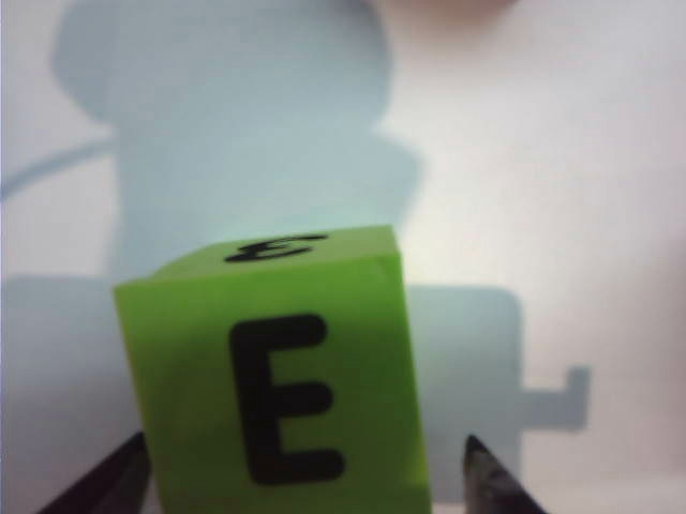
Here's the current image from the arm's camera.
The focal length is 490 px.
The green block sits 27 mm from the gripper's fingertips.
